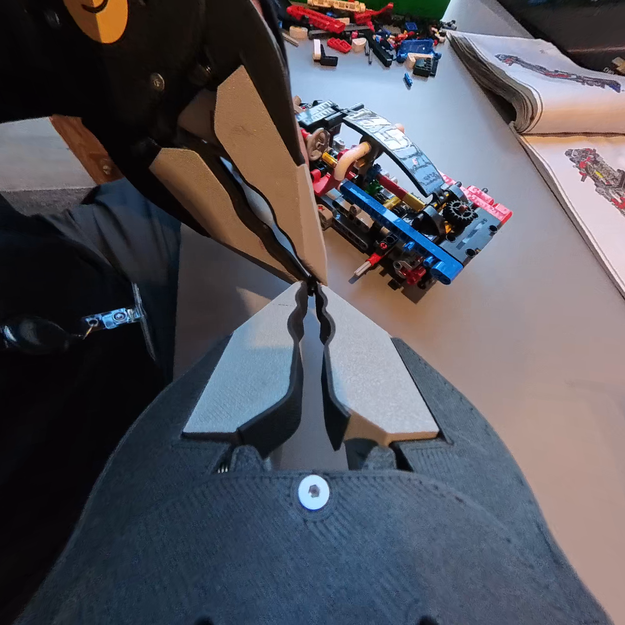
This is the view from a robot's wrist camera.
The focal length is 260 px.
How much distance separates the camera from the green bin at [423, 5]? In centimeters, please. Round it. Its depth is about 44 centimetres.
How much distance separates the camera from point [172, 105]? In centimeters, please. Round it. Its depth is about 11 centimetres.
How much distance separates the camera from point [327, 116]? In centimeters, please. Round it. Its depth is about 20 centimetres.
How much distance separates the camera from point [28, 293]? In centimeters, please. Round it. Its depth is about 16 centimetres.
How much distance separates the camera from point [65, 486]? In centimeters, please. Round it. Its depth is about 15 centimetres.
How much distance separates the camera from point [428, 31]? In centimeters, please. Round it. Its depth is about 41 centimetres.
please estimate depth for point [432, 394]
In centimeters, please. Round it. Around 7 centimetres.
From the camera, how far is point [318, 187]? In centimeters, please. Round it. It's roughly 22 centimetres from the lens.
